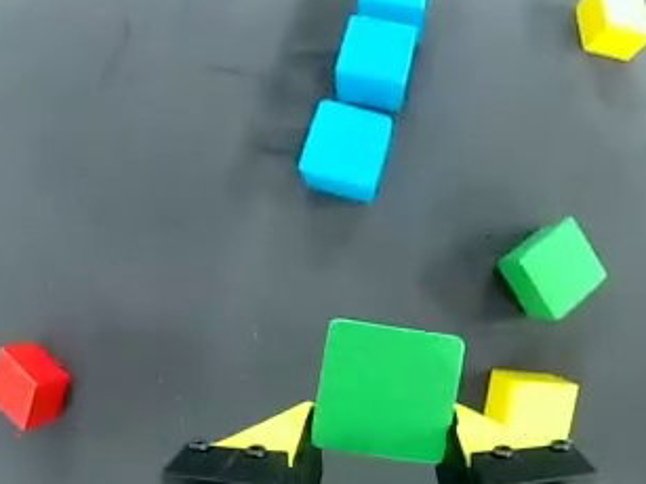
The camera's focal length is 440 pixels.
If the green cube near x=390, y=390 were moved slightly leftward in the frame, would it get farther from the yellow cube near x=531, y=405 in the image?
yes
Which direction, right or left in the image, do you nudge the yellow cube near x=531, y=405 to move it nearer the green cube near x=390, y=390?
left
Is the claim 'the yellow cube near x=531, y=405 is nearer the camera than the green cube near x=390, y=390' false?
yes
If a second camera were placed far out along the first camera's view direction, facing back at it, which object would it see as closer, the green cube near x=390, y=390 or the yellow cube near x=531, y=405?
the yellow cube
